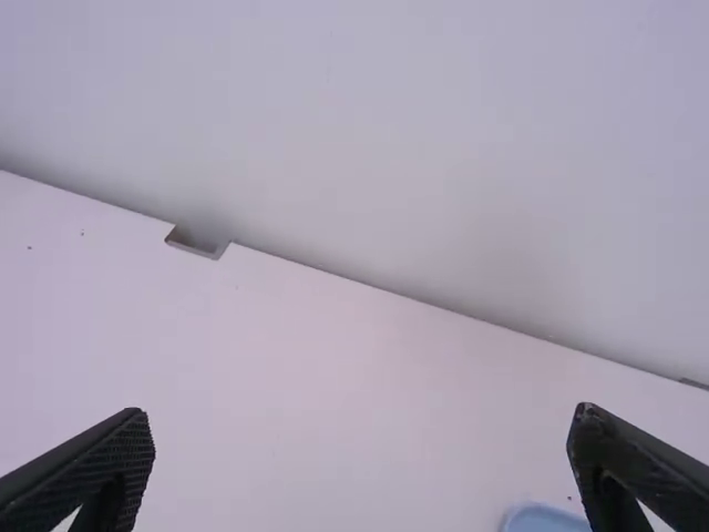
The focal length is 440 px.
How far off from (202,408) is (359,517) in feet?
0.50

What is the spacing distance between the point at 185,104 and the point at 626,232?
16.51 inches

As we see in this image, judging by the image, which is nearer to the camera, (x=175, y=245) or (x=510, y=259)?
(x=510, y=259)

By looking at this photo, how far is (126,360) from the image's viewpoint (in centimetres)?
37.5

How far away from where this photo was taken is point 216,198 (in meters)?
0.48

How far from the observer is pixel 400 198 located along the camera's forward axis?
0.42 metres

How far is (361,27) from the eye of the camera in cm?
32.1

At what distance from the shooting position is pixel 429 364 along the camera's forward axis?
0.43 meters

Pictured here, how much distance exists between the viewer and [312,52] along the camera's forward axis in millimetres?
344

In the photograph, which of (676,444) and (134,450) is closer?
(134,450)

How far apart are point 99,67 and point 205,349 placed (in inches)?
11.17

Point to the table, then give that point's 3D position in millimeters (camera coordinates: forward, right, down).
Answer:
[334, 367], at (408, -21, 90)

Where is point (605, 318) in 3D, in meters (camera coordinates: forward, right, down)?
(0.455, 0.263, 0.050)

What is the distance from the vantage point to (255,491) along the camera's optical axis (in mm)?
325

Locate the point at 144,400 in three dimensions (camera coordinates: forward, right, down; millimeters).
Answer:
(355, -174, 107)

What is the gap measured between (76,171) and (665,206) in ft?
1.99

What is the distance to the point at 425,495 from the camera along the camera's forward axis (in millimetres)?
344

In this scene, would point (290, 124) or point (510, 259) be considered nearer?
point (290, 124)
